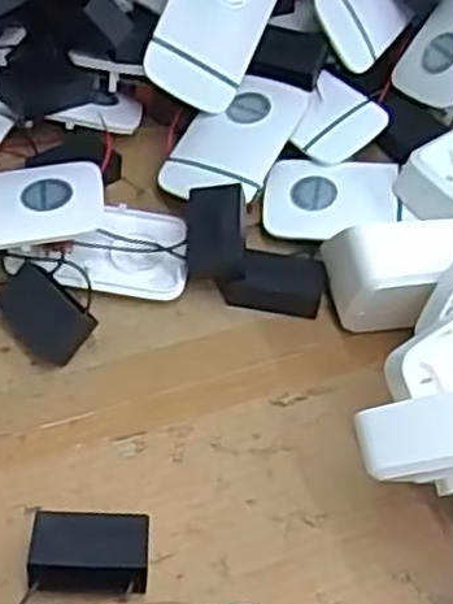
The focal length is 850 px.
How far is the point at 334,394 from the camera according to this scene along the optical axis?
0.426 meters

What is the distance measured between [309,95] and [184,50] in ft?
0.264

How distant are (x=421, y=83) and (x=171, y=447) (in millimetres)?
283

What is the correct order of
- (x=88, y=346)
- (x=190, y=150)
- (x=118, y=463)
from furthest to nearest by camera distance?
1. (x=190, y=150)
2. (x=88, y=346)
3. (x=118, y=463)

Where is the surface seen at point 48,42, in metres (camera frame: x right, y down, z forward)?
(-0.110, -0.159, 0.526)

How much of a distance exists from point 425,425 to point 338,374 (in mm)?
120

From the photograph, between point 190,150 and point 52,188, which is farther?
point 190,150

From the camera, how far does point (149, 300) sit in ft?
1.477

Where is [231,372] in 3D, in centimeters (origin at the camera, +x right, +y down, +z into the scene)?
(0.2, 3.6, 42.9)

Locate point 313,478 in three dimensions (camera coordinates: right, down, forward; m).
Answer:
(0.040, 0.083, 0.393)

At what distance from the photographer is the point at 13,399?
15.86 inches

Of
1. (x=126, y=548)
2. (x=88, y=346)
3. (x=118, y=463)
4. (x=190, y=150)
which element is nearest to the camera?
(x=126, y=548)

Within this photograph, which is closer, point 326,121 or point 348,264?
point 348,264

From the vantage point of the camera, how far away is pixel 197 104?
1.655ft

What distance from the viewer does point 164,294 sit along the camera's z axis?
45.0cm

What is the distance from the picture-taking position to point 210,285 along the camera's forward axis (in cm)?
46.1

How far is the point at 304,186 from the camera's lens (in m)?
0.499

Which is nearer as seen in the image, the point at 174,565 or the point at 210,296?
the point at 174,565

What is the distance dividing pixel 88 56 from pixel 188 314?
6.76 inches

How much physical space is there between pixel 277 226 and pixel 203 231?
0.048 meters

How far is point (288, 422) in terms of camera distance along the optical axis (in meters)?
0.413

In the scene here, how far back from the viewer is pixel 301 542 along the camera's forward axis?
371 mm

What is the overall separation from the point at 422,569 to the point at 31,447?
0.184m
